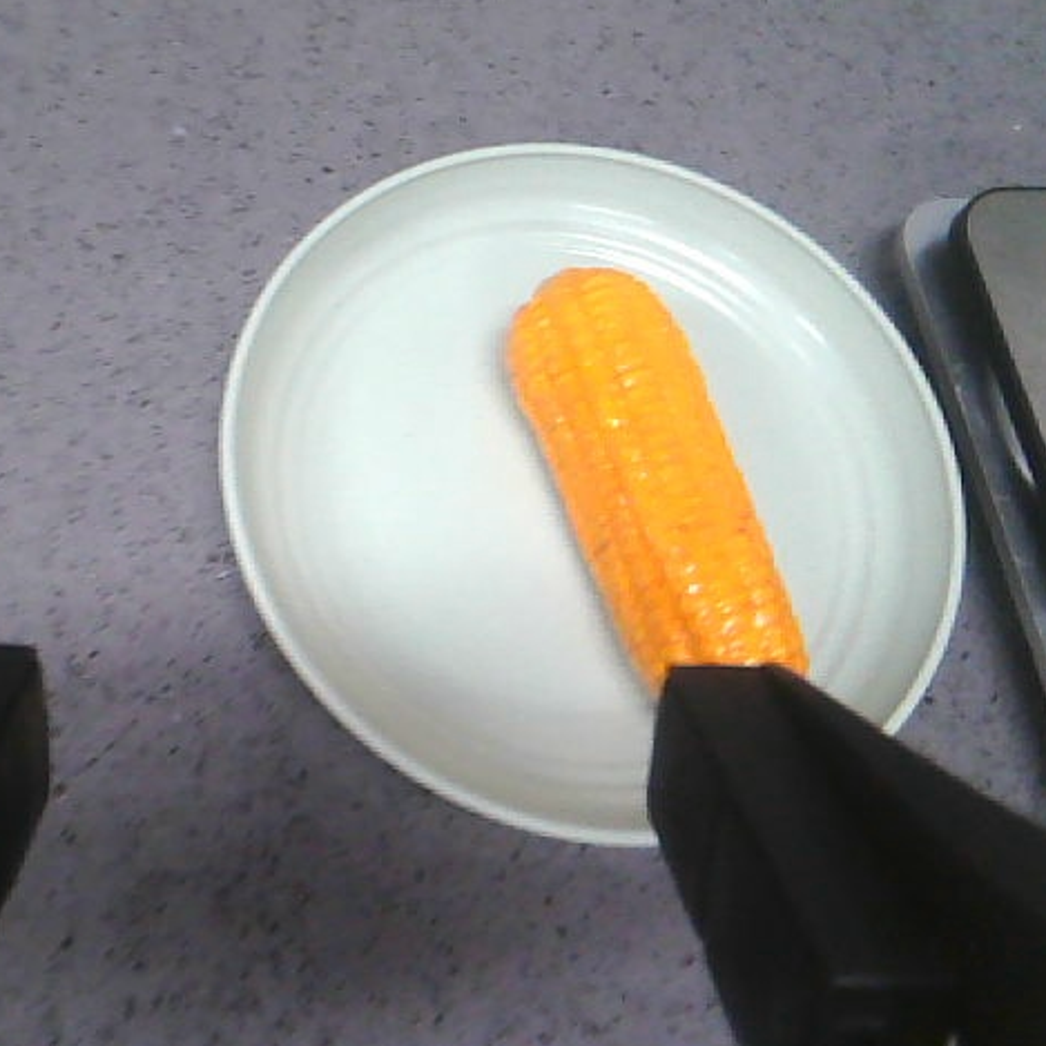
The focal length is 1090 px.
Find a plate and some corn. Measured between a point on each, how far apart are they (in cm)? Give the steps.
Plate: pixel (340, 572), depth: about 28.6 cm
Corn: pixel (647, 498), depth: about 26.9 cm
Gap in the image plane: about 7.9 cm
Depth gap = 28.6 - 26.9 = 1.7 cm
Distance = sqrt(gap in the image plane^2 + depth gap^2) = sqrt(7.9^2 + 1.7^2) = 8.1 cm
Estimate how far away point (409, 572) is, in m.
0.291
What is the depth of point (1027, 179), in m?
0.387
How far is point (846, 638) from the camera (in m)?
0.290
